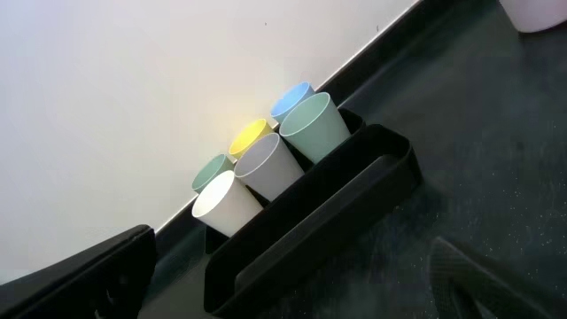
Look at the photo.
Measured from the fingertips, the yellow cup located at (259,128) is 15.6 inches away.
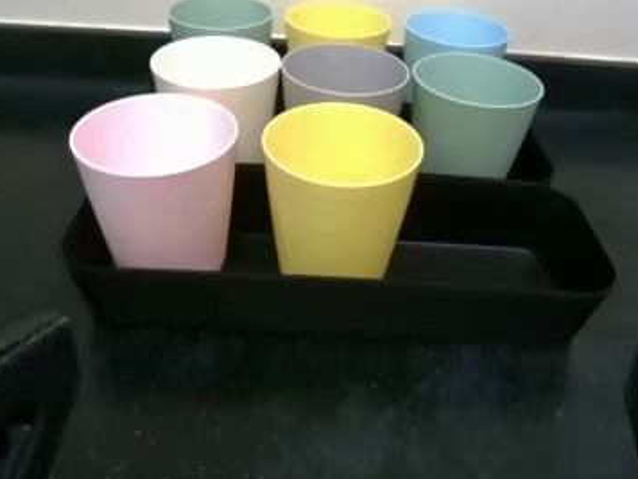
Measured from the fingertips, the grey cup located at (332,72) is 12.2 inches away.
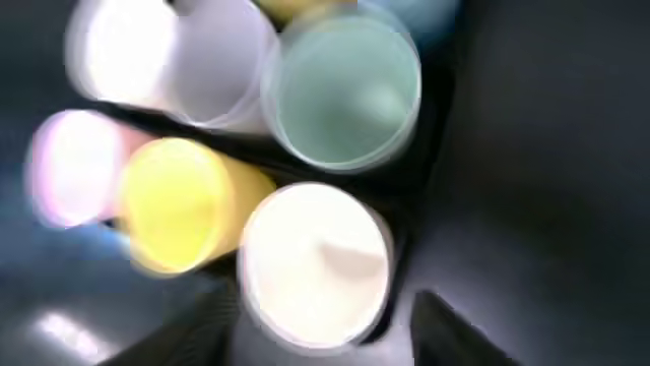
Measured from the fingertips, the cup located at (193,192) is 4.7 inches away.
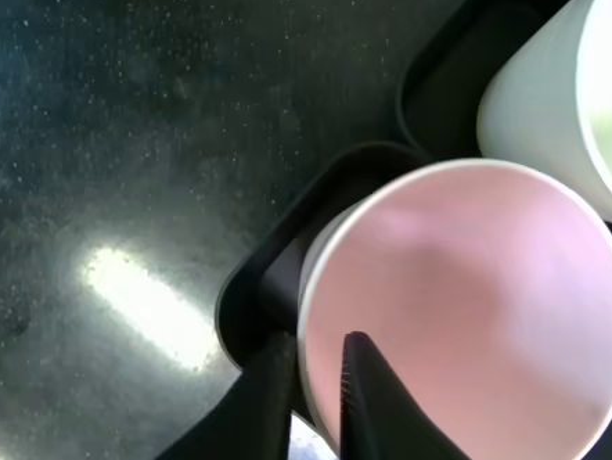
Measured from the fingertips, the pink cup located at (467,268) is 2.5 inches away.
